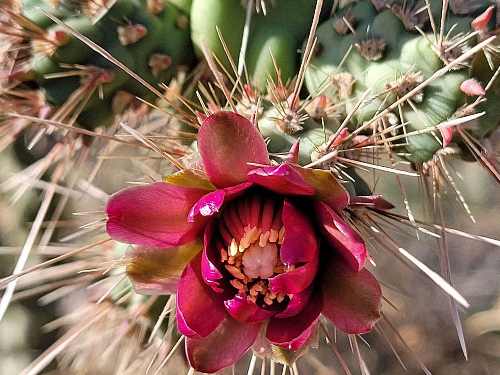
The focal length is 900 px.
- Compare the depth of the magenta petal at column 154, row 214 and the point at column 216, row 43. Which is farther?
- I'd go with the point at column 216, row 43.
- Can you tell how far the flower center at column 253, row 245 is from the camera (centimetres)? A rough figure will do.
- Maybe 14 centimetres.
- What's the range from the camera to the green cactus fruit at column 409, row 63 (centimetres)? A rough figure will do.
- About 16 centimetres.
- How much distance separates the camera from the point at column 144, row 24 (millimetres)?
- It's 185 millimetres away.
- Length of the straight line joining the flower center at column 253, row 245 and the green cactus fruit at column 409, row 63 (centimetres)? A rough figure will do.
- Roughly 4 centimetres.
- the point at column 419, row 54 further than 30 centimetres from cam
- No.
